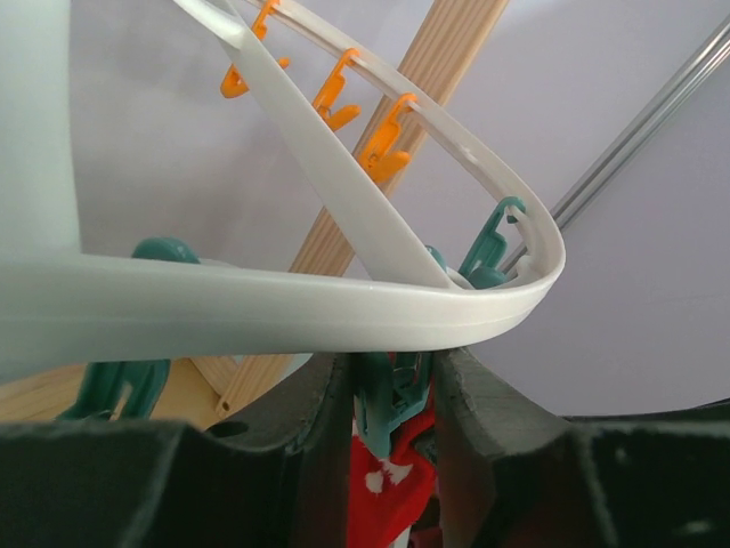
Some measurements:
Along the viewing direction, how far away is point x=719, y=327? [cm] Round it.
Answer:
The camera is 62 cm from point x=719, y=327.
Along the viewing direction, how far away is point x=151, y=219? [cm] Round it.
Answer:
The camera is 57 cm from point x=151, y=219.
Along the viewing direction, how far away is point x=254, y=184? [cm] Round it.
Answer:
The camera is 59 cm from point x=254, y=184.
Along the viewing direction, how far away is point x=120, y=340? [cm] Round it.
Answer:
The camera is 8 cm from point x=120, y=340.
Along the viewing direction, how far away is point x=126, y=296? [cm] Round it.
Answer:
The camera is 8 cm from point x=126, y=296.
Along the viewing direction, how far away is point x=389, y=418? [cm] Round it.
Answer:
The camera is 14 cm from point x=389, y=418.
